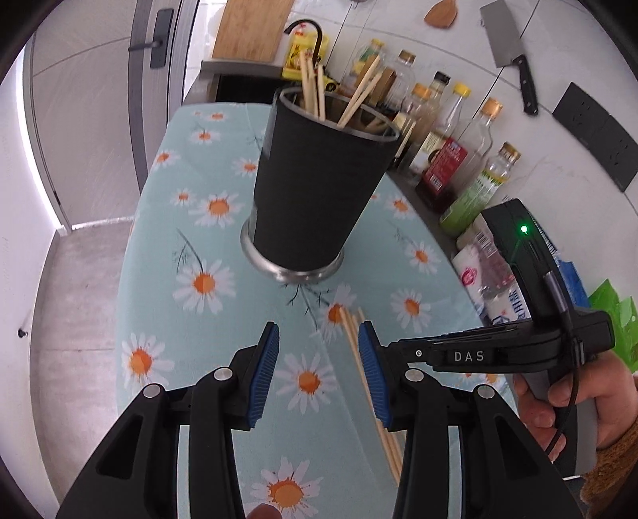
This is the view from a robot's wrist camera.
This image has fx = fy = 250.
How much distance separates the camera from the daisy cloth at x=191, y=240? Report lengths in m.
0.240
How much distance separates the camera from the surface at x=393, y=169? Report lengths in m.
0.478
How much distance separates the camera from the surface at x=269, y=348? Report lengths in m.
0.106
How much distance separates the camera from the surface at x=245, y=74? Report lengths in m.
0.708
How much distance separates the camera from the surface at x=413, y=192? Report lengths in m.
0.458
